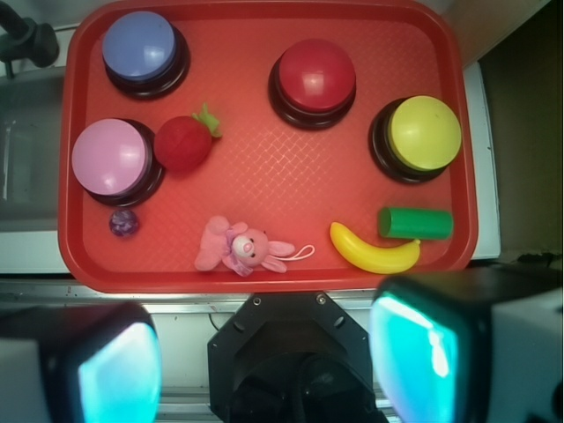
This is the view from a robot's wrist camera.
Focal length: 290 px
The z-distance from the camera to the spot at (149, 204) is 11.2 inches.
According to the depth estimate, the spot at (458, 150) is 10.3 inches from the camera.
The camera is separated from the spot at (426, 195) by 11.4 inches.
